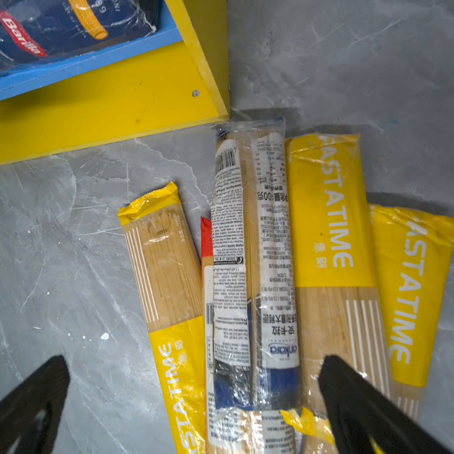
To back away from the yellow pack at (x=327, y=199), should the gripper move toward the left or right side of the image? left
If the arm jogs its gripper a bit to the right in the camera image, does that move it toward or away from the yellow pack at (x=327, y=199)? toward
